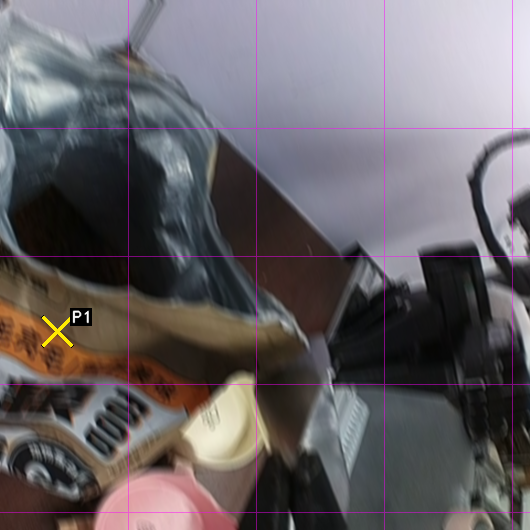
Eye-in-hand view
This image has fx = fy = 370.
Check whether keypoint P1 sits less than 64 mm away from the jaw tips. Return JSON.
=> {"estimate": false}
